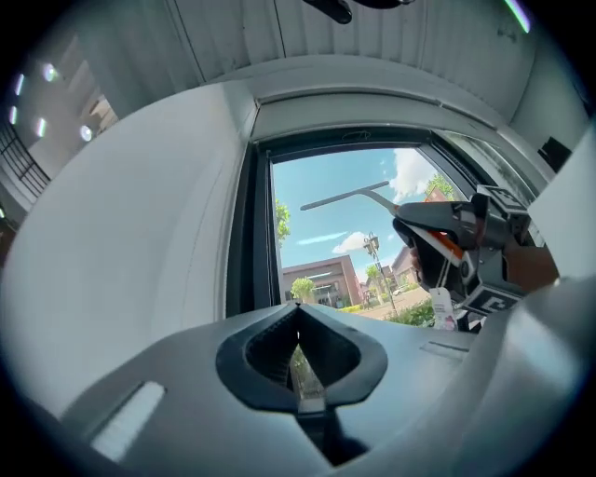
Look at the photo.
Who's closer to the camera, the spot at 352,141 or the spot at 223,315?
the spot at 223,315
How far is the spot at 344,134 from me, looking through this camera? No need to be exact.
43 cm
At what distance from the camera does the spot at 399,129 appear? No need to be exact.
43 cm
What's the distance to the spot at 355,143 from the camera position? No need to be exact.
44 cm
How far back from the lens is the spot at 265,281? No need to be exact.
22 cm
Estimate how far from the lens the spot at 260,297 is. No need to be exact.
21 cm
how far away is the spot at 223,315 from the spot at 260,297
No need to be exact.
6 cm
